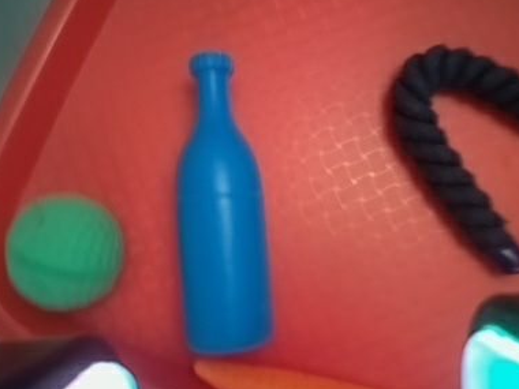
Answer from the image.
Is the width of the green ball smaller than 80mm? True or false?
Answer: True.
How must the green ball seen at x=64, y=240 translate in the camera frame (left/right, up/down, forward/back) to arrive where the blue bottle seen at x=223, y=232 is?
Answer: Right 55mm, up 3mm, forward 3mm.
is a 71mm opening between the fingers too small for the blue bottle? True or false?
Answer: False.
